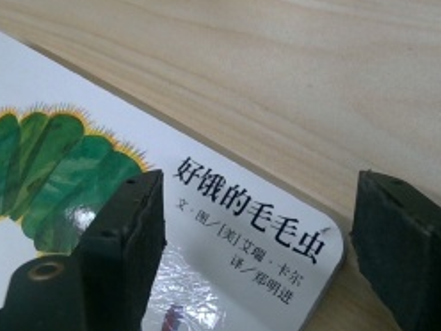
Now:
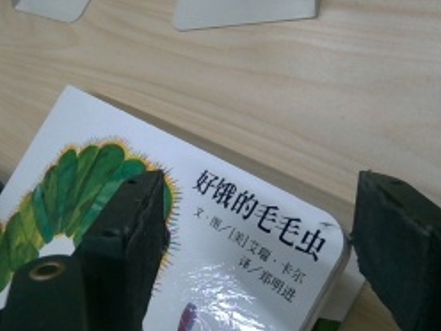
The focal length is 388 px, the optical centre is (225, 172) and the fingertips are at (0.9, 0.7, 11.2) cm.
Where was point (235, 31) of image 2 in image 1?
out of view
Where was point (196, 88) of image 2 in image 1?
[145, 42]
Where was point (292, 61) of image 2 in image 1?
[257, 17]
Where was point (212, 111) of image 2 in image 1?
[162, 70]
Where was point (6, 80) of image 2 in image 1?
out of view
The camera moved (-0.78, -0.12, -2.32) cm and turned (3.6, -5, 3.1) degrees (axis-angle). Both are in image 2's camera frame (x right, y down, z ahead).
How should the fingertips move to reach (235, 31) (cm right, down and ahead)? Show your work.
Match in image 1: out of view, so can't triangulate
Depth ≈ 19.4 cm
Right of the camera = (x - centre x) · depth / focal length = (235 - 225) · 19.4 / 388 = 0.5 cm
Down from the camera = (y - centre y) · depth / focal length = (31 - 172) · 19.4 / 388 = -7.0 cm
From the fingertips = (right, down, depth) - fingertips = (0.5, -7.0, 19.4) - (0.9, 0.7, 11.2) = (-0.4, -7.7, 8.2) cm
Would the fingertips close on that exact spot? no
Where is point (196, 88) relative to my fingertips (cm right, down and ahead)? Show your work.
Match in image 1: (145, 42)
Lens distortion: small
With the camera's turn undone = (145, 42) rotated by (-3.6, 5, -3.1) degrees = (175, 74)
Disparity in x = 175 - 196 = -21 px
Pixels from centre = 175 - 225 = -50 px
Depth = (focal length · move right - pixels from centre · move ahead) / disparity = (388 · (-0.78) - (-50) · (-2.32)) / (-21) = (-302.64 - 116) / (-21) = -418.64 / (-21) = 19.9 cm
Right of the camera = (x - centre x) · depth / focal length = (196 - 225) · 19.9 / 388 = -1.5 cm
Down from the camera = (y - centre y) · depth / focal length = (88 - 172) · 19.9 / 388 = -4.3 cm
From the fingertips = (right, down, depth) - fingertips = (-1.5, -4.3, 19.9) - (0.9, 0.7, 11.2) = (-2.4, -5.0, 8.7) cm
Would the fingertips close on that exact spot? no
